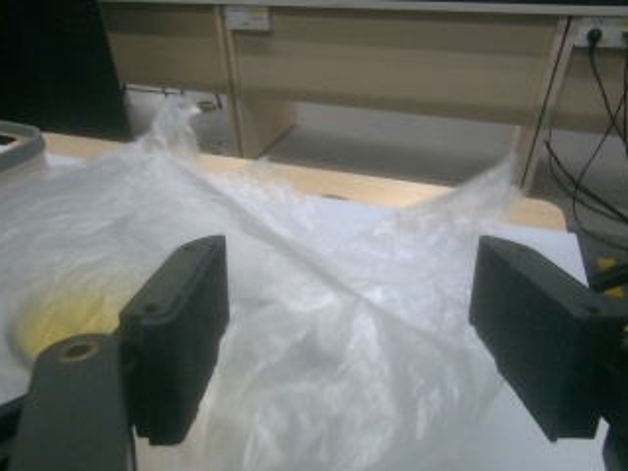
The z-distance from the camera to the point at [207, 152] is 216 cm.
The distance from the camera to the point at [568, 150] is 178 cm.
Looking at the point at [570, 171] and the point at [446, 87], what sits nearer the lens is the point at [446, 87].
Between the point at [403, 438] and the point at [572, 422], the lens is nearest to the point at [572, 422].
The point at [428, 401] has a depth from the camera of 25 cm.
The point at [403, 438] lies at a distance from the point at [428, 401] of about 3 cm.
